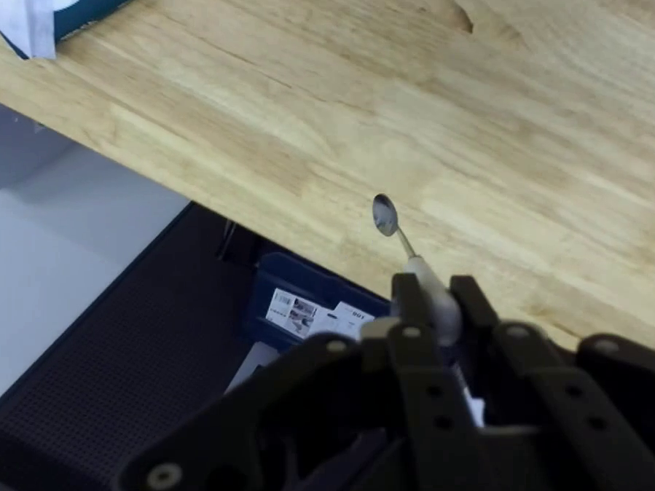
the table at (599,167) depth value = 39.5 cm
distance between the spoon at (427,278) and the table at (599,167) = 29.1 cm
the spot at pixel (242,36) z distance from camera = 43.6 cm
distance from the spot at pixel (151,465) to the spot at pixel (538,220) = 41.2 cm
the spoon at (427,278) depth value = 17.1 cm
measured distance the spot at pixel (75,473) to the spot at pixel (186,238) = 50.8 cm
camera depth of the spot at pixel (358,263) = 54.3 cm
